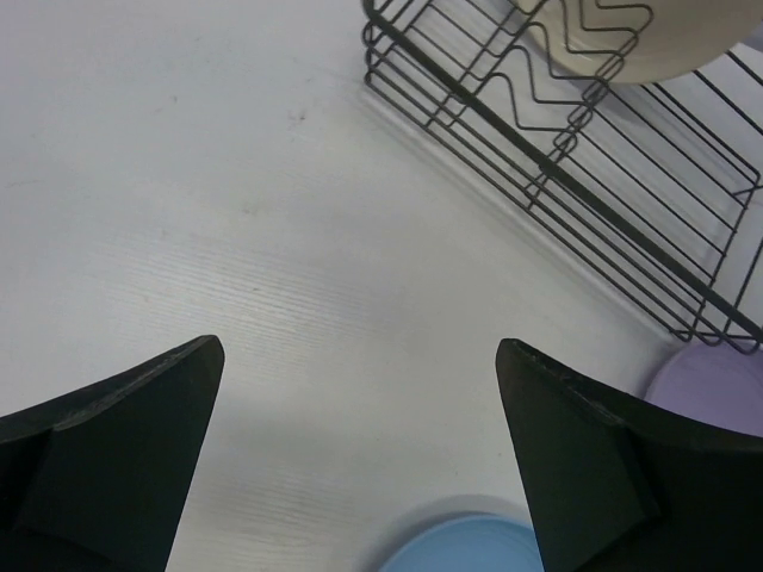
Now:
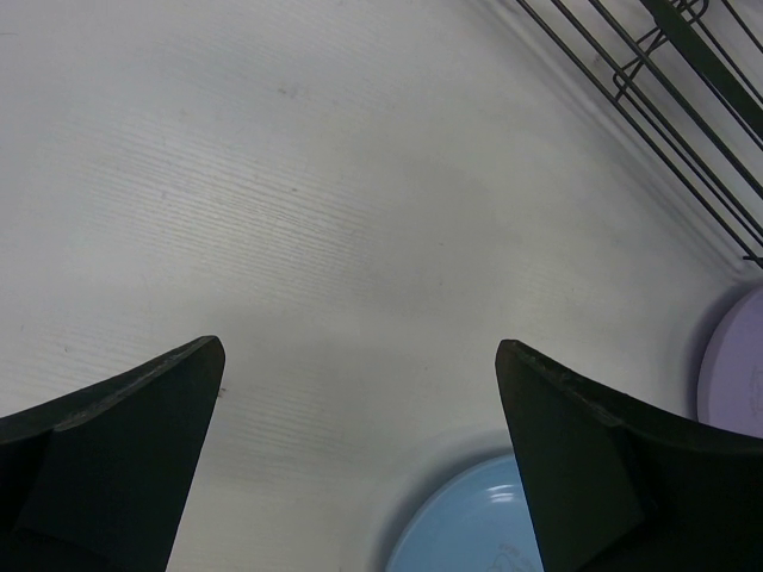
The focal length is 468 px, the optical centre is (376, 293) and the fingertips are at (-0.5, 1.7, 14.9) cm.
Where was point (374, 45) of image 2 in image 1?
[322, 171]
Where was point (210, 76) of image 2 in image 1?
[186, 203]
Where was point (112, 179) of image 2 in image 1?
[103, 288]
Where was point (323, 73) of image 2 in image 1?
[279, 194]
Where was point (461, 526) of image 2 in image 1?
out of view
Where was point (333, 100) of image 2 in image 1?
[288, 215]
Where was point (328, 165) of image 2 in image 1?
[284, 267]
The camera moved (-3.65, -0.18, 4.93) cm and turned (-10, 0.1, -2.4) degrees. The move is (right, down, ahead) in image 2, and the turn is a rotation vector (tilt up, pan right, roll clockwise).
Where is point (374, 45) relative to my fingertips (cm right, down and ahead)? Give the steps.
In image 1: (322, 171)
Lens distortion: small
Without the rotation = (322, 171) rotated by (10, -0.1, 2.4) degrees = (325, 76)
Parallax in x = 325 - 374 = -49 px
Pixels from centre = 325 - 376 = -51 px
Depth = (focal length * move right - pixels from centre * move ahead) / parallax = (468 * (-3.65) - (-51) * 4.93) / (-49) = (-1708.2 - (-251.43)) / (-49) = -1456.77 / (-49) = 29.7 cm
Right of the camera ~ -0.1 cm
Down from the camera ~ -15.9 cm
From the fingertips = (right, down, depth) - fingertips = (-0.1, -15.9, 29.7) - (-0.5, 1.7, 14.9) = (0.4, -17.6, 14.8) cm
Between the fingers? no
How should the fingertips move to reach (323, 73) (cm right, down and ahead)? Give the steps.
In image 1: (279, 194)
Lens distortion: small
Without the rotation = (279, 194) rotated by (10, -0.1, 2.4) degrees = (279, 100)
Parallax in x = 279 - 323 = -44 px
Pixels from centre = 279 - 376 = -97 px
Depth = (focal length * move right - pixels from centre * move ahead) / parallax = (468 * (-3.65) - (-97) * 4.93) / (-44) = (-1708.2 - (-478.21)) / (-44) = -1229.99 / (-44) = 28.0 cm
Right of the camera = (x - centre x) * depth / focal length = (323 - 376) * 28.0 / 468 = -3.2 cm
Down from the camera = (y - centre y) * depth / focal length = (73 - 293) * 28.0 / 468 = -13.2 cm
From the fingertips = (right, down, depth) - fingertips = (-3.2, -13.2, 28.0) - (-0.5, 1.7, 14.9) = (-2.7, -14.9, 13.1) cm
Between the fingers? no
